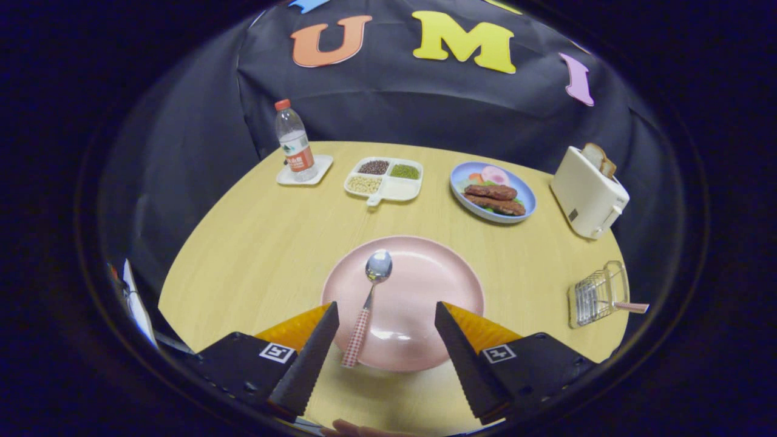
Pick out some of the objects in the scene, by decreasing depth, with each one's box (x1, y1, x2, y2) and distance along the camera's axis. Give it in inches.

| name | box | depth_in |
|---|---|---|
| white square plate | [276, 155, 333, 185] | 18.9 |
| blue plate | [450, 161, 537, 223] | 16.9 |
| white divided tray | [344, 157, 423, 206] | 15.6 |
| plastic water bottle | [275, 100, 318, 182] | 12.7 |
| metal spoon | [341, 249, 393, 368] | 10.3 |
| pink plate | [322, 236, 484, 372] | 8.0 |

